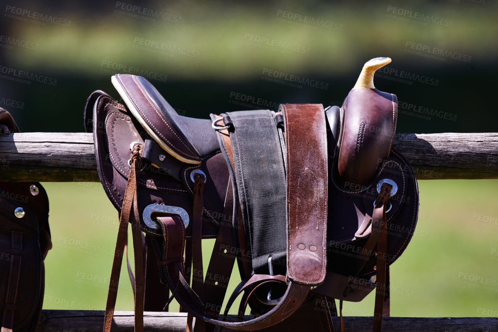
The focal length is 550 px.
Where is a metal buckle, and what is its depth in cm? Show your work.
Location: (163, 210)
Opposite edges: (142, 214), (188, 213)
Span in pixels = sqrt((188 - 142)^2 + (214 - 213)^2) = 46 px
Physical span: about 8.4 cm
Distance = focal length * physical span / span in pixels = 550 * 8.4 / 46 = 100.4 cm
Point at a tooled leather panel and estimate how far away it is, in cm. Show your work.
Location: (307, 192)
Opposite edges: (305, 104), (307, 283)
Span in pixels = sqrt((307 - 305)^2 + (283 - 104)^2) = 179 px
Physical span: about 32.3 cm
Distance = focal length * physical span / span in pixels = 550 * 32.3 / 179 = 99.2 cm
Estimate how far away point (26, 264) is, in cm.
111.2
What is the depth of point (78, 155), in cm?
117.3
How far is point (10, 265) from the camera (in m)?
1.096
